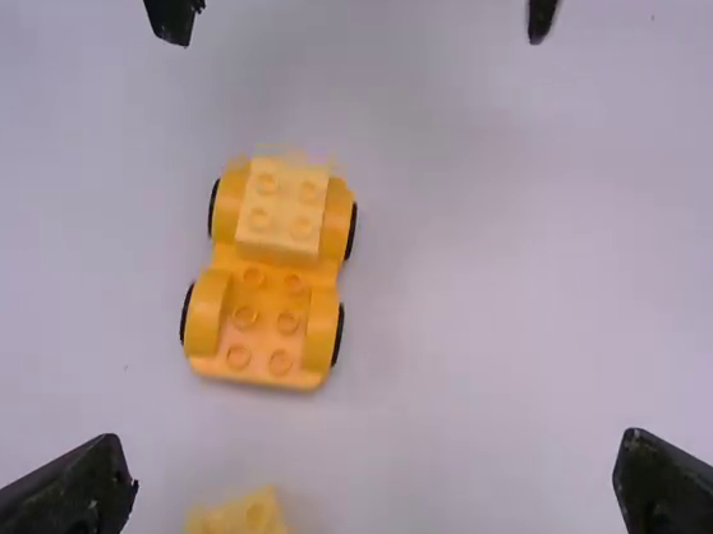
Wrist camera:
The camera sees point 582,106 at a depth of 29.6 cm.
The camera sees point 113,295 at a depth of 21.0 cm.
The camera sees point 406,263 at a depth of 23.8 cm.
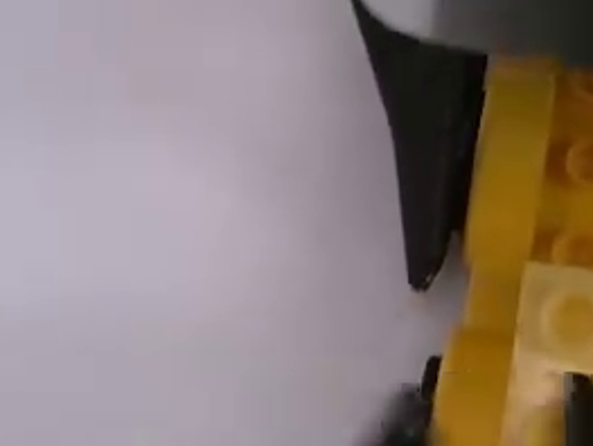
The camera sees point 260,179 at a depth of 18.0 cm.
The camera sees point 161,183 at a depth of 18.3 cm.
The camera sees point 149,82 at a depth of 19.0 cm.
